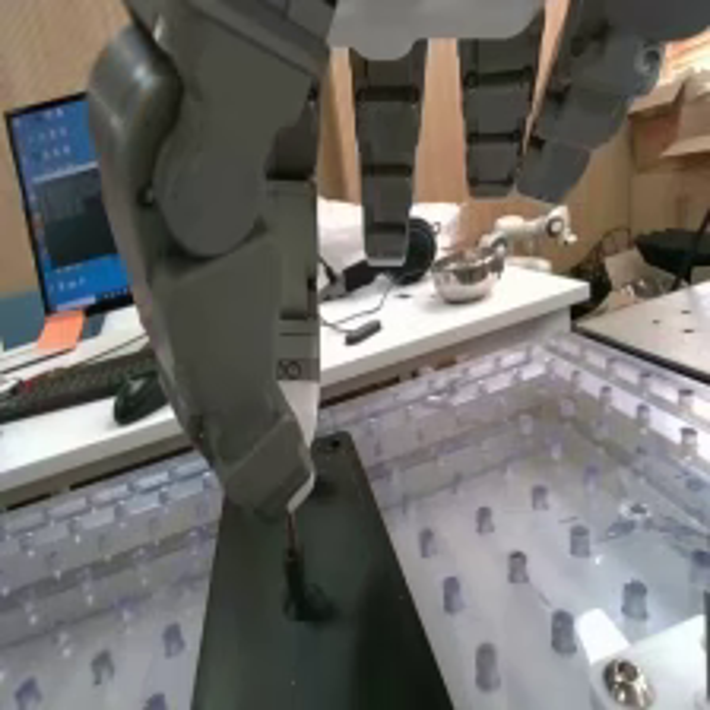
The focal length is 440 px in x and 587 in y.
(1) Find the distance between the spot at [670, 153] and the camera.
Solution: About 241.1 centimetres
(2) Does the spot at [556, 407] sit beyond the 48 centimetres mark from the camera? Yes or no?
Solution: No
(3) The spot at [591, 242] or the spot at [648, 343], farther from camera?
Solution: The spot at [591, 242]
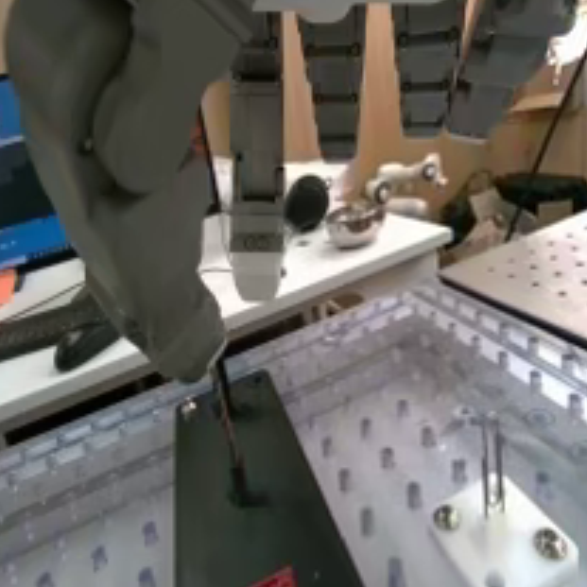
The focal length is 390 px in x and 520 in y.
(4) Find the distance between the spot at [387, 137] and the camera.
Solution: About 264.7 centimetres
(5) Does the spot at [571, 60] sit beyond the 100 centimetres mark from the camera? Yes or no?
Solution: Yes
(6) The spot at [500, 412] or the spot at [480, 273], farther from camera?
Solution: The spot at [480, 273]
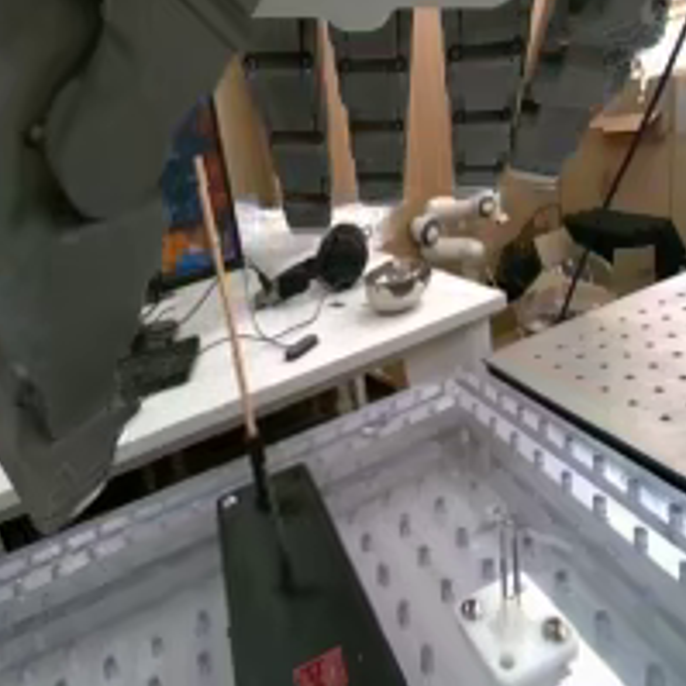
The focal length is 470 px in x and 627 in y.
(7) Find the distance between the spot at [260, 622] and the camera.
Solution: About 23.6 centimetres
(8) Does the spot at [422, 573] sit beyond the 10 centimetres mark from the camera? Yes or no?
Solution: Yes
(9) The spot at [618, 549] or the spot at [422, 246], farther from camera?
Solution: The spot at [422, 246]
